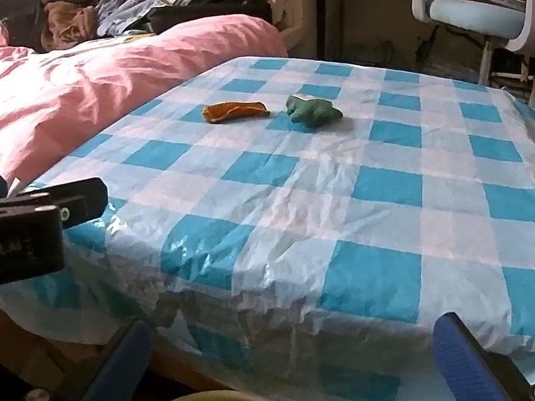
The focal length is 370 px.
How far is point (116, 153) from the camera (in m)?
0.349
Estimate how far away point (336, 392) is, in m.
0.257
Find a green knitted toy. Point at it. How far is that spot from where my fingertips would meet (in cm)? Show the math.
Where the fingertips would meet: at (294, 321), depth: about 12.9 cm
Green knitted toy: at (312, 113), depth: about 37.4 cm
Ahead = object depth - fingertip depth = 37.4 - 12.9 = 24.5 cm
Right of the fingertips: about 2.1 cm
Down from the fingertips: about -14.8 cm
Distance = sqrt(ahead^2 + right^2 + down^2) = sqrt(24.5^2 + 2.1^2 + (-14.8)^2) = 28.7 cm
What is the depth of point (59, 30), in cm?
93.3
